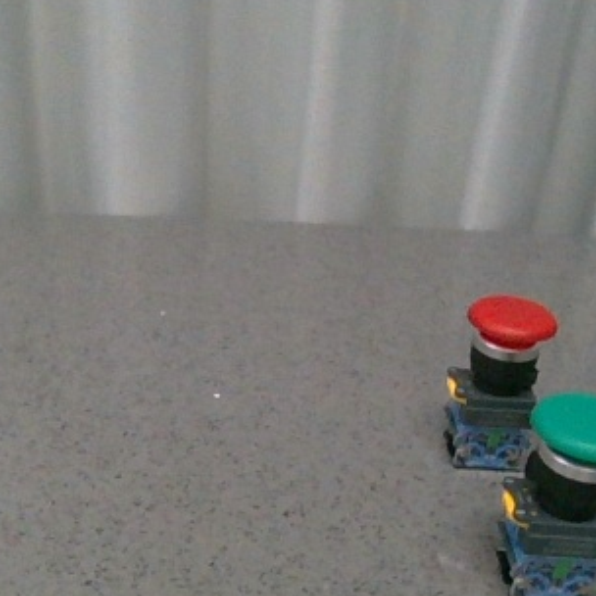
Query: Let me know whether the red cap exceeds 0.08 m in width.
Result: No.
